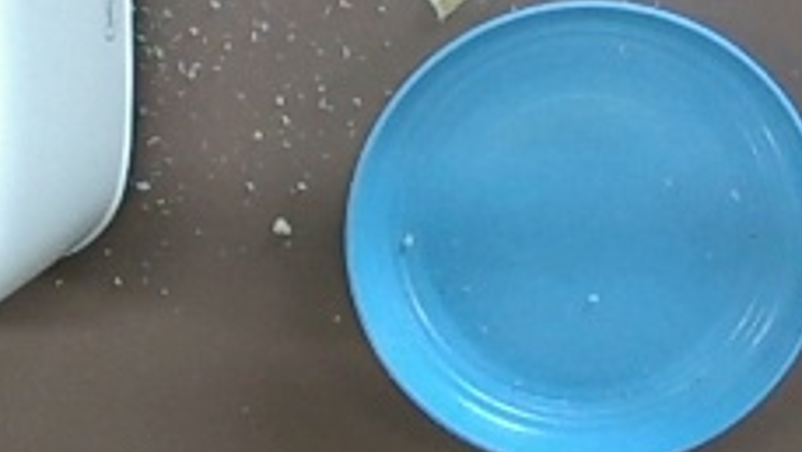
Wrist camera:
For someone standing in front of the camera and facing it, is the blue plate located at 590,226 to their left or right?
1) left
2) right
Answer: 1
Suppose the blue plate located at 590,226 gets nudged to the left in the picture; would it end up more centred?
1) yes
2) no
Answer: 1
